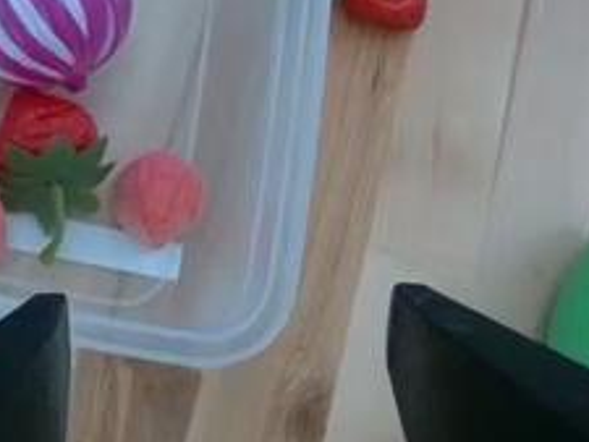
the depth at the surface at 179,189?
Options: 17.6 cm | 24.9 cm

24.9 cm

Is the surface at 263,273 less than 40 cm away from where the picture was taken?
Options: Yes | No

Yes

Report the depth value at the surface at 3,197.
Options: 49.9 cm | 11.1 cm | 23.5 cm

23.5 cm

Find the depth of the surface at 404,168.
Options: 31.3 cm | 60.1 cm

31.3 cm

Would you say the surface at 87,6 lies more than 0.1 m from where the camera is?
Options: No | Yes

Yes

